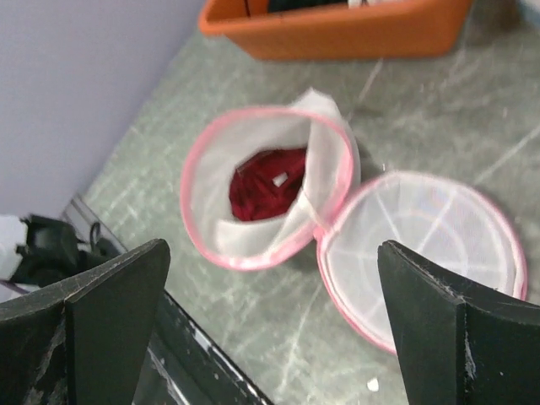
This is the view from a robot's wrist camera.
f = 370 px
The estimated depth of pixel (x=180, y=382) from the camera is forty-two centimetres.
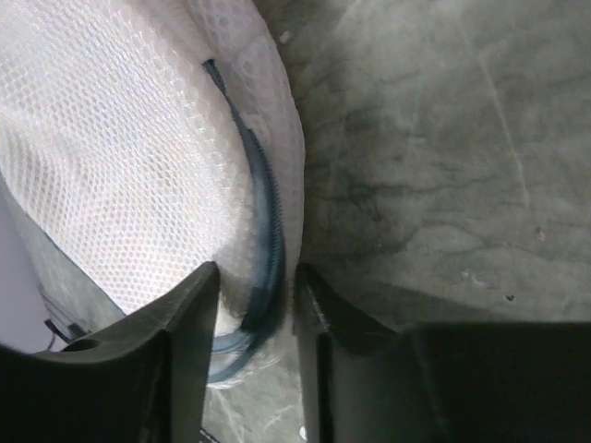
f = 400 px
The estimated depth of pixel (x=162, y=409) from the camera is eight centimetres.
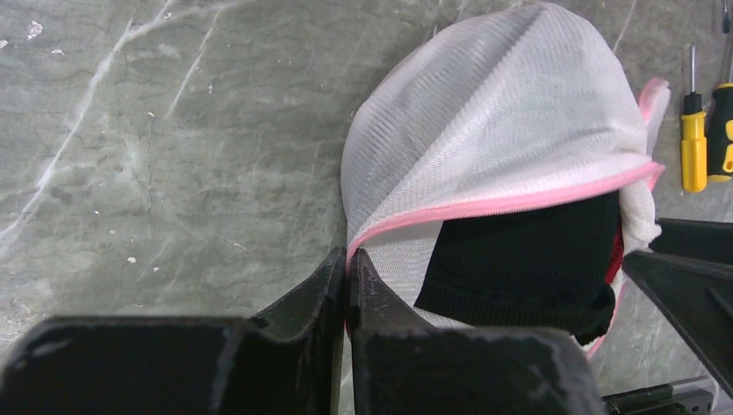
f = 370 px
The estimated depth of pixel (x=255, y=221) from the camera is twenty centimetres.
